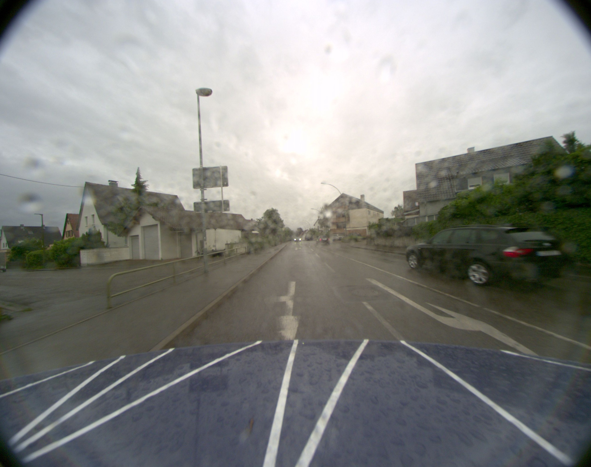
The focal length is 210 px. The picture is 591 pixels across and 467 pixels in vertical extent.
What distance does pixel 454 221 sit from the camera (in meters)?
11.9

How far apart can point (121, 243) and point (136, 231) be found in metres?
7.69

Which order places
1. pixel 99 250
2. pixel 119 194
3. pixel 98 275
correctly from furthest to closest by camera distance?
pixel 119 194 → pixel 99 250 → pixel 98 275

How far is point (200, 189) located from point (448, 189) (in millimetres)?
20464

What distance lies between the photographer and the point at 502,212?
375 inches

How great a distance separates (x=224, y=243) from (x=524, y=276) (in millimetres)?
17807

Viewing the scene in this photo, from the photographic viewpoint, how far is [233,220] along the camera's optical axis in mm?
25448

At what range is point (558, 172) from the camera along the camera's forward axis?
7.28m

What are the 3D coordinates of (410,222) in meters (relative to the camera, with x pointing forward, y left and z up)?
(16.51, -9.08, 1.02)

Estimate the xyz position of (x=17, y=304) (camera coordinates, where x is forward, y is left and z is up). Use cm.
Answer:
(673, 906, -222)

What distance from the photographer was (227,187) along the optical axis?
896cm

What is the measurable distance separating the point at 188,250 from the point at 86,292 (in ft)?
39.2

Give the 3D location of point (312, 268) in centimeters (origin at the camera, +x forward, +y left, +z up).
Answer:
(990, -77, -156)

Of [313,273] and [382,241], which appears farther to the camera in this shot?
[382,241]

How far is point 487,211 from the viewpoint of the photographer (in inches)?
385

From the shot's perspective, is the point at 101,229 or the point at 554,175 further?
the point at 101,229

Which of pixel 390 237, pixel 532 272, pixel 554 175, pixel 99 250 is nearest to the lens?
pixel 532 272

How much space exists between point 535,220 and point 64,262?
35.9 metres

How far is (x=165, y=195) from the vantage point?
34.6 metres

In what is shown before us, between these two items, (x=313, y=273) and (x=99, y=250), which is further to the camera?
(x=99, y=250)

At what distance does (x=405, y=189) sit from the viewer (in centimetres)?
3964

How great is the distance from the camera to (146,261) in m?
19.5

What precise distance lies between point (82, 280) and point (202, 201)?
803 centimetres
